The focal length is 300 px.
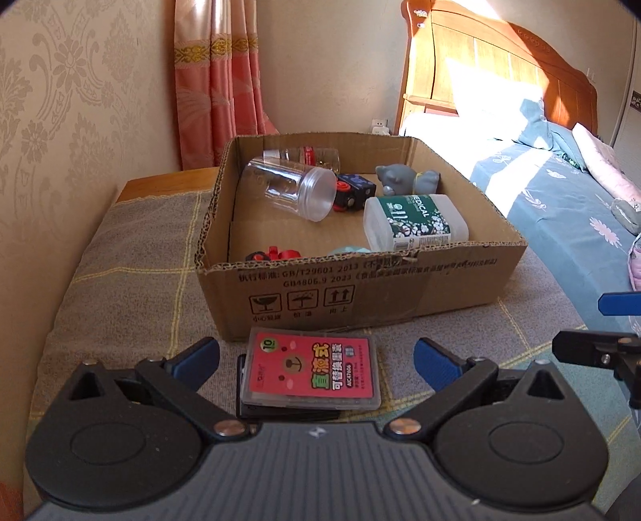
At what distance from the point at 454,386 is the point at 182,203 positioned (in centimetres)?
35.5

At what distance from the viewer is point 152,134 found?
0.553 metres

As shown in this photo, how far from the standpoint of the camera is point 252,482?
0.142ft

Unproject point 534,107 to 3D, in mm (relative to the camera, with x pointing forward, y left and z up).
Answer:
(1102, -1171, 870)

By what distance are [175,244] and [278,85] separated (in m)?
1.195

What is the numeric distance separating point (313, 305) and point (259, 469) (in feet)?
0.506

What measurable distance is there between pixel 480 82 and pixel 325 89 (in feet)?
2.509

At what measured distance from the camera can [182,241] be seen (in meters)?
0.292

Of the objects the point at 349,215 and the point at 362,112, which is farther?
the point at 362,112

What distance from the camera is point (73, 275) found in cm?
26.1

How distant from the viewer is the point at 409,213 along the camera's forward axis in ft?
0.824

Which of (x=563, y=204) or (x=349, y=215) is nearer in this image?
(x=349, y=215)

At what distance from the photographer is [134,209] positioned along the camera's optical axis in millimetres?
330

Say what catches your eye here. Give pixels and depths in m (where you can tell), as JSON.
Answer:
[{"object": "pink-labelled clear case", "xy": [313, 371]}, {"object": "red toy", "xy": [277, 255]}, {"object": "cardboard box", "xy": [361, 289], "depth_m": 0.197}, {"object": "checked mat", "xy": [132, 257], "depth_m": 0.267}, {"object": "clear plastic jar", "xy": [293, 192]}, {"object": "green floral label", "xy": [415, 221], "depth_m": 0.244}]

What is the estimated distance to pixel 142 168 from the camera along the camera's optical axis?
508 mm

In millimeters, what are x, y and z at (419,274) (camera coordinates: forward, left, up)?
(198, -71, -4)

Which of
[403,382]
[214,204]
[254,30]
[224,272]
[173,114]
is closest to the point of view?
[224,272]

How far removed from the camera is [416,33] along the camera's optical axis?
37.86 inches
